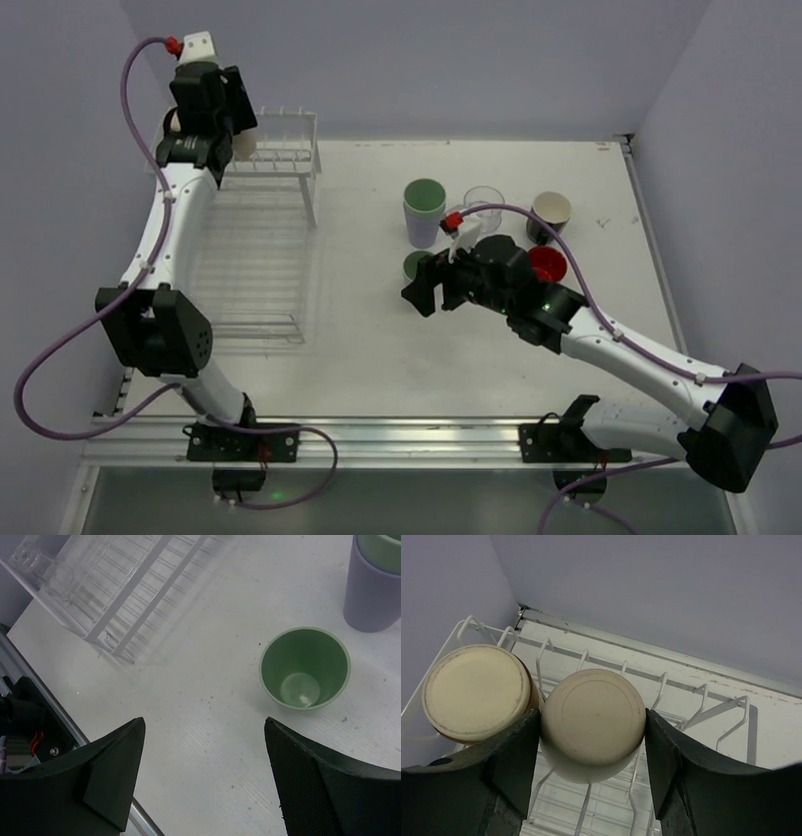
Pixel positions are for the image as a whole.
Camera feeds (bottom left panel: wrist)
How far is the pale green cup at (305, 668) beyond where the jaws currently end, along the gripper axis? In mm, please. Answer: 130
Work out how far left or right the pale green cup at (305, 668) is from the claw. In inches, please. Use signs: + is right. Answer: 4.9
